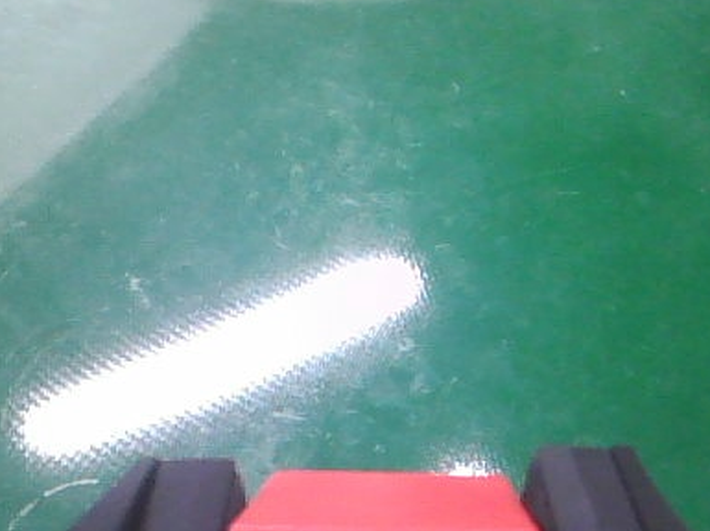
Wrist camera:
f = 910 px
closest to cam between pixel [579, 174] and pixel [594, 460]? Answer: pixel [594, 460]
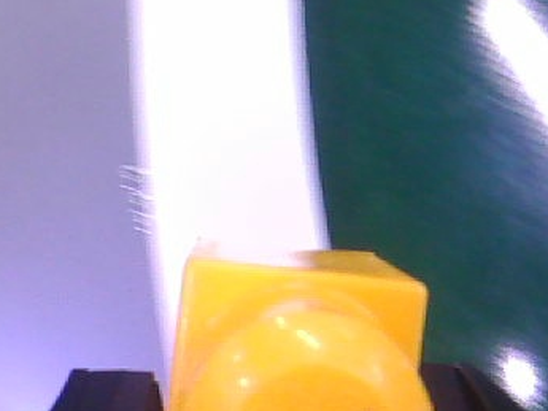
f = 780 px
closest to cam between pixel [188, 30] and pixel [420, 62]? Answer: pixel [188, 30]
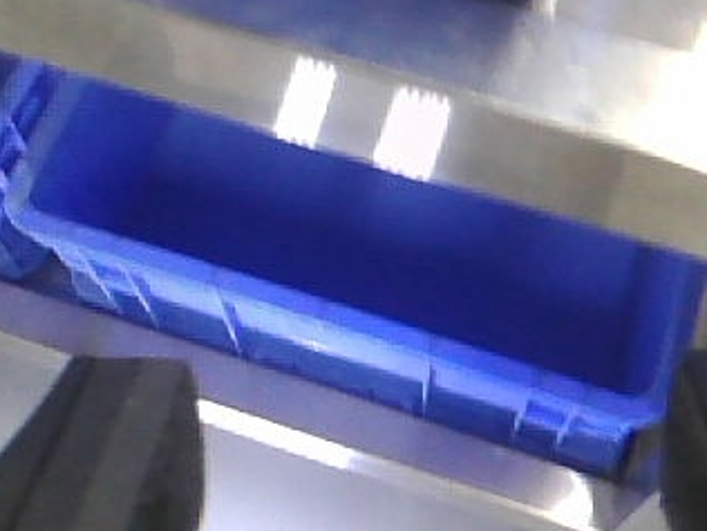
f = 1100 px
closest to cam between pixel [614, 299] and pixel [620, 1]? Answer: pixel [620, 1]
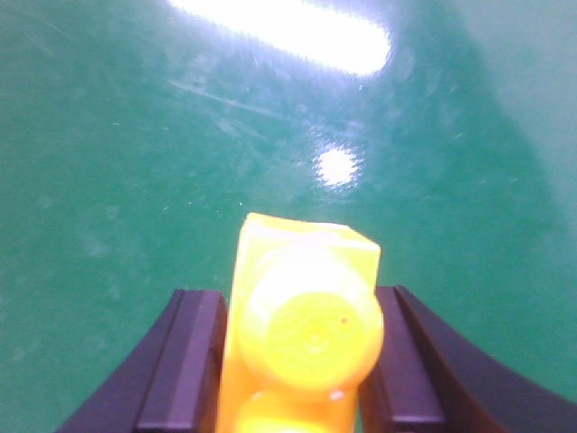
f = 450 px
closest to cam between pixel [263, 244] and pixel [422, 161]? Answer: pixel [263, 244]
